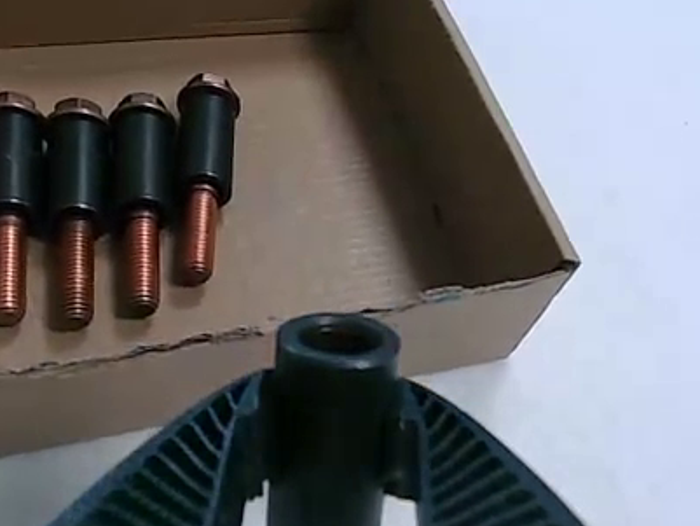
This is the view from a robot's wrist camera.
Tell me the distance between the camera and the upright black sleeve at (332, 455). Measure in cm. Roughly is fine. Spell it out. Twelve centimetres.
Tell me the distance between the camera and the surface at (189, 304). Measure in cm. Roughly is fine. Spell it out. Twenty-three centimetres.
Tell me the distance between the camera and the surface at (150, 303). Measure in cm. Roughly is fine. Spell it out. Twenty-two centimetres.
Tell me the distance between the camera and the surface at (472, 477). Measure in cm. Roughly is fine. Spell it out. Ten centimetres.
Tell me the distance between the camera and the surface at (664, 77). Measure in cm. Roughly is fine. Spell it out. Thirty-three centimetres.
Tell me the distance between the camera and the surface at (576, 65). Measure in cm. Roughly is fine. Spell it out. Thirty-two centimetres.
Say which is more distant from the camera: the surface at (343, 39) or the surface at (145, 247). The surface at (343, 39).
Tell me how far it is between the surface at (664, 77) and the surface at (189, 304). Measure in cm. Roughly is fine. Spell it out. Twenty-two centimetres.
